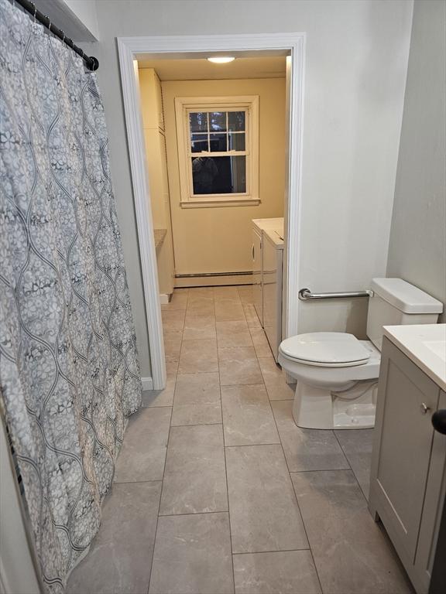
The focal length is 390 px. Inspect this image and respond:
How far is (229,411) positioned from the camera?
2350mm

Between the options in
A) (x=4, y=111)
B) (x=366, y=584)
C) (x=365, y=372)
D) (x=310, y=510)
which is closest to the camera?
(x=4, y=111)

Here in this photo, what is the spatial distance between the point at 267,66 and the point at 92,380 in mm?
3513

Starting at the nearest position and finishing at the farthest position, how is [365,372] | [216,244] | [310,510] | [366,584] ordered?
[366,584] < [310,510] < [365,372] < [216,244]

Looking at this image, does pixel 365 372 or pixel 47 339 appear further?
pixel 365 372

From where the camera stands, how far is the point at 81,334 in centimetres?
154

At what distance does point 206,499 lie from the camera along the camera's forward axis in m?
1.72

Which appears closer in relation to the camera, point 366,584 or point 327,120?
point 366,584

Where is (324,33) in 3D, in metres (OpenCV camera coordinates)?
(0.52, -1.36, 2.01)

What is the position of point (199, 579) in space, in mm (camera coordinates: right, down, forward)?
(-84, 1005, 1385)

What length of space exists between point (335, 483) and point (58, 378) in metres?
1.31

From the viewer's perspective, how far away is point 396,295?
1.90m

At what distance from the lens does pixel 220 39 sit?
79.0 inches

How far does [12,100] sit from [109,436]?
1413mm

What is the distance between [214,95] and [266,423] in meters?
3.60

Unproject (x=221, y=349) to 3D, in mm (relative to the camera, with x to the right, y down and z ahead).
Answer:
(-9, 426, 3178)

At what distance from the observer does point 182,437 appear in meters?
2.14

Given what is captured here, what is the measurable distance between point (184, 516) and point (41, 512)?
65 centimetres

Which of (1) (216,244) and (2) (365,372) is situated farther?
(1) (216,244)

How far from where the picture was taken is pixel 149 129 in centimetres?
374

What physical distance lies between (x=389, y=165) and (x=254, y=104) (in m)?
2.62

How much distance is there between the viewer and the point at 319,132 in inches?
84.6

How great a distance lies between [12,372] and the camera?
104cm
